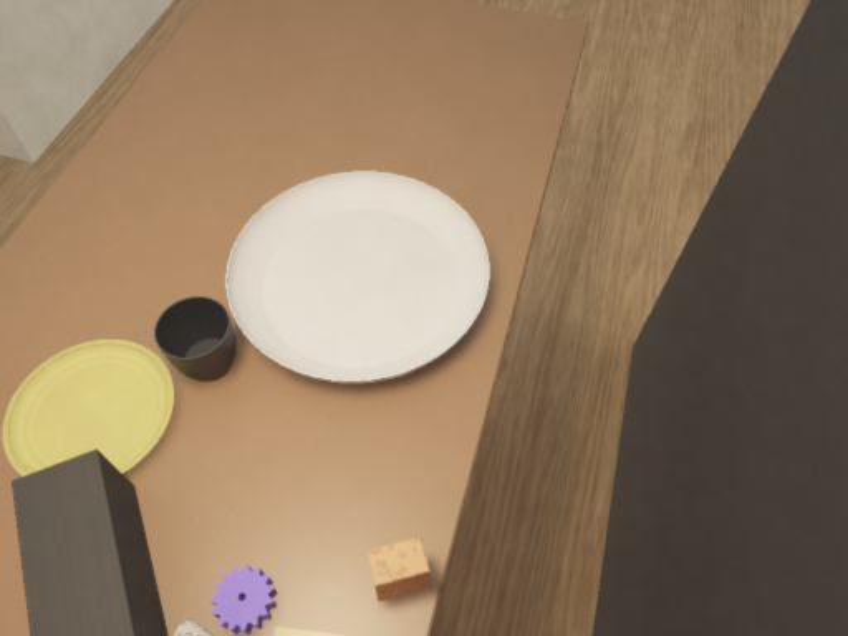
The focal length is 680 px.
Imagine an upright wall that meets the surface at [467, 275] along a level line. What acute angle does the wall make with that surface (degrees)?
60
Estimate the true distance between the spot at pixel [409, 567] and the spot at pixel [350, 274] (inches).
11.9
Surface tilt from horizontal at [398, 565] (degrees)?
0
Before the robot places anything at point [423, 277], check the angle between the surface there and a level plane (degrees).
0
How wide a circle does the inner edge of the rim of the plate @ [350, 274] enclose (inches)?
9.7
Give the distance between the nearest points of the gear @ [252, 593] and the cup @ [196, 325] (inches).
6.4
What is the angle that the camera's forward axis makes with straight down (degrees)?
33
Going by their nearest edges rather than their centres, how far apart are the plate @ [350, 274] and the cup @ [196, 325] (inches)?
0.2
